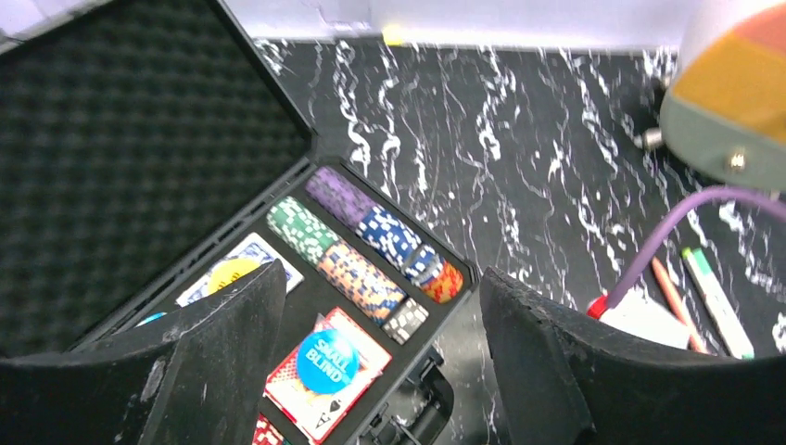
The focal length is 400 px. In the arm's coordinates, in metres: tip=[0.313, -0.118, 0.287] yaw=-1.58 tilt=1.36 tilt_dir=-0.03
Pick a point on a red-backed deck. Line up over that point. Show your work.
Red-backed deck: at (364, 346)
Spot straight below the gripper: (357, 360)
Offset right in the image ≈ 0.007 m
Offset up in the image ≈ 0.014 m
Image right, in the arm's axes = (cos(yaw), sin(yaw)) = (cos(-1.58), sin(-1.58)) = (-0.009, -1.000)
Image up, in the arm's axes = (-sin(yaw), cos(yaw)) = (1.000, -0.009)
Move = offset right · image right + offset up · image up = 0.007 · (-0.009, -1.000) + 0.014 · (1.000, -0.009) = (0.014, -0.007) m
New position = tip + move = (0.313, -0.118) + (0.014, -0.007) = (0.327, -0.125) m
Distance to move = √(0.014² + (-0.007)²) = 0.016 m
Already lined up (within 0.02 m)? 0.016 < 0.02, so yes
